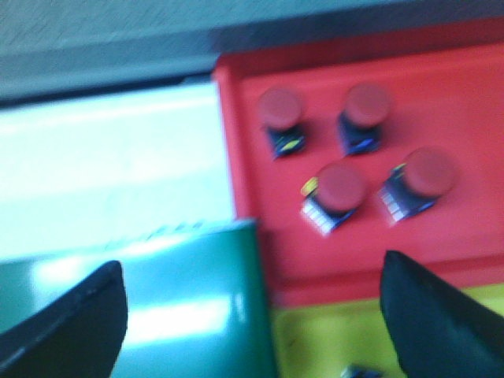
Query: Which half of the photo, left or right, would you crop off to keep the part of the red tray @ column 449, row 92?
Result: left
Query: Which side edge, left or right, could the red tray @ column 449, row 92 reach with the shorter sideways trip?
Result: right
